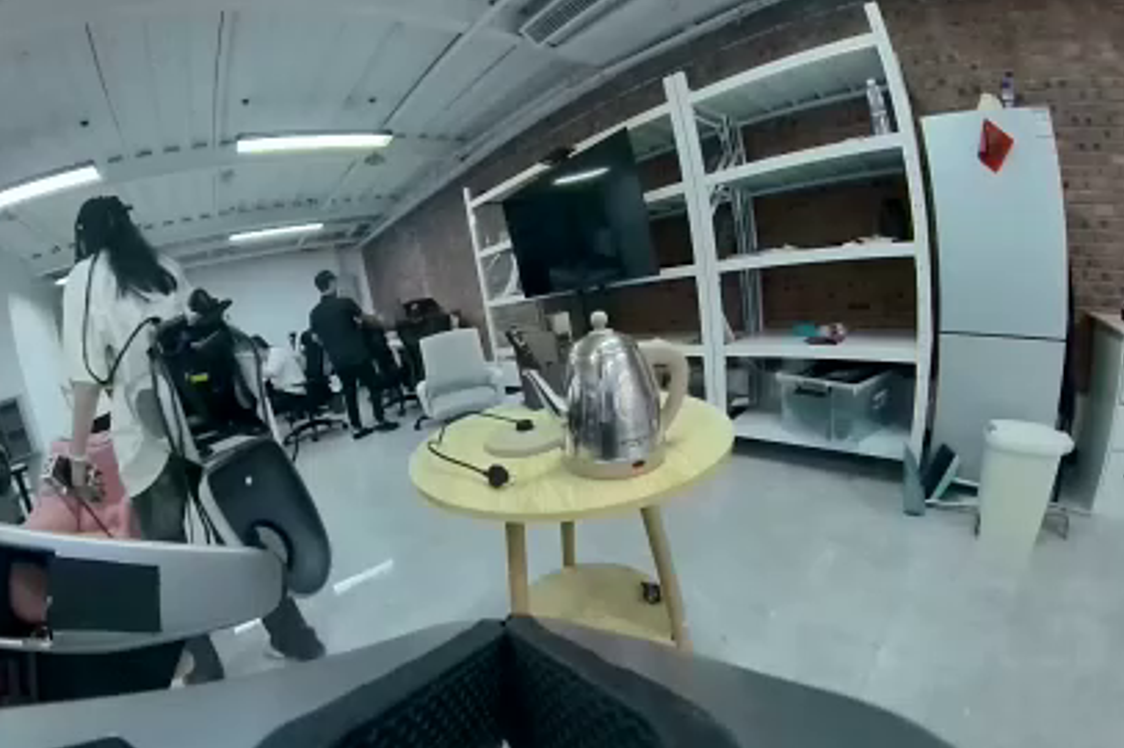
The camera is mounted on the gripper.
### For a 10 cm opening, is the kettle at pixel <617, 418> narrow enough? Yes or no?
no

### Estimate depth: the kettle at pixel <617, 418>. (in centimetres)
54.1 cm

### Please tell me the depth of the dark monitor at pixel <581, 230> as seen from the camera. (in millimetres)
2161 mm

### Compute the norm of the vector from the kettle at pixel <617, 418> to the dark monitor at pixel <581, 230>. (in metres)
1.919 m

